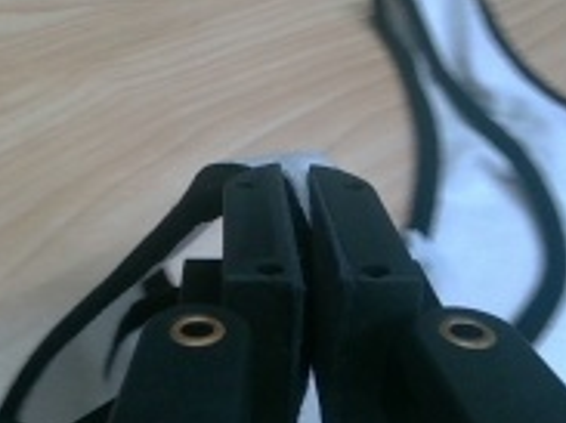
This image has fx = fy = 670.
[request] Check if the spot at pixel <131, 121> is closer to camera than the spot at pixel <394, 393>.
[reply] Nope.
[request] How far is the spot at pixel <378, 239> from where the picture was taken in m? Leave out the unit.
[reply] 0.084
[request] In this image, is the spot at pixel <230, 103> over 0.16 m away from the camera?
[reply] Yep.
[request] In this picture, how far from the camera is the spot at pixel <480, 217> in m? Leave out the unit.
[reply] 0.242
